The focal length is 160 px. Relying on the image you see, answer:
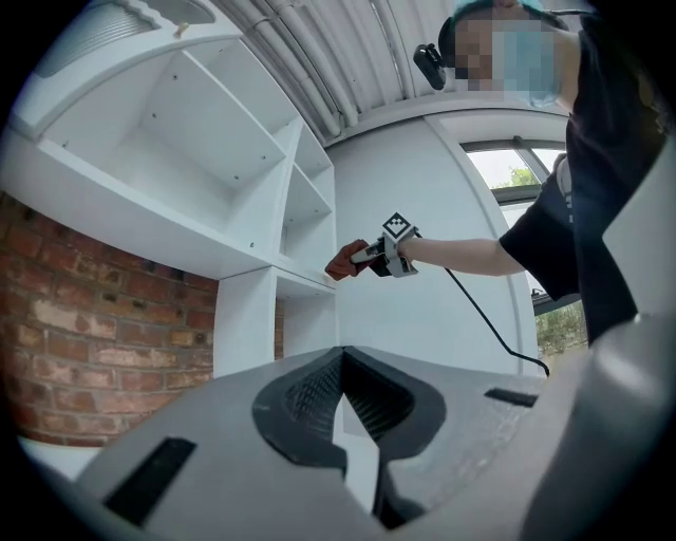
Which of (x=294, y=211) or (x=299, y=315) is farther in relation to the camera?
(x=294, y=211)

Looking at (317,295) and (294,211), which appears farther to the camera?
(294,211)

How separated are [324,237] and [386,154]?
0.993 meters

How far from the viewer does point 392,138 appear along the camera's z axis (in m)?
1.096

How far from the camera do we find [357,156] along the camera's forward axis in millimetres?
1188

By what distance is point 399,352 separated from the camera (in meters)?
0.690

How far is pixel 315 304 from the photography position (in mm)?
544

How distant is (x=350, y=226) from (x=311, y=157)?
1.550 feet

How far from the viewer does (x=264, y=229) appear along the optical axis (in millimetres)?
323

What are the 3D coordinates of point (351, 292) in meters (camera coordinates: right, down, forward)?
(0.064, 0.127, 0.883)

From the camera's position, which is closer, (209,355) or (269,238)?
(269,238)

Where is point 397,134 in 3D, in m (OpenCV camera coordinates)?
(0.499, -1.165, 1.088)

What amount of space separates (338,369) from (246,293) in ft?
0.967

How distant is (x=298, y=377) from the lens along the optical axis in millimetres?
65

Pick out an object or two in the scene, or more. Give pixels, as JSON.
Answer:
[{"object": "brick wall", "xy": [62, 338]}]

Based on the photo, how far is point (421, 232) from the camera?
0.801 metres

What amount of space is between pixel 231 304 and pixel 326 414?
1.140 feet

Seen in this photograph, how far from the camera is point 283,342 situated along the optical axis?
0.568 metres
